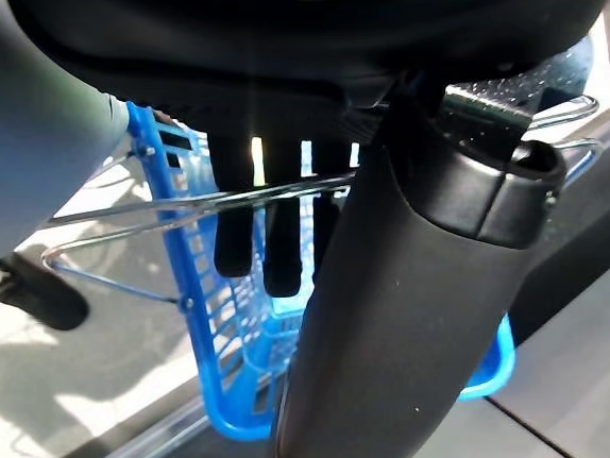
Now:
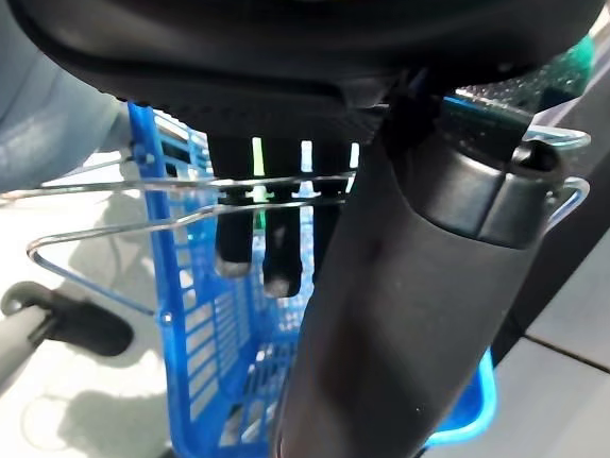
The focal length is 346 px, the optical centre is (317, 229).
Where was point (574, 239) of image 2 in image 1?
[540, 298]
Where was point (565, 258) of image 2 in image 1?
[528, 315]
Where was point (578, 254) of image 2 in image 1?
[541, 313]
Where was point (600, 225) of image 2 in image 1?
[567, 290]
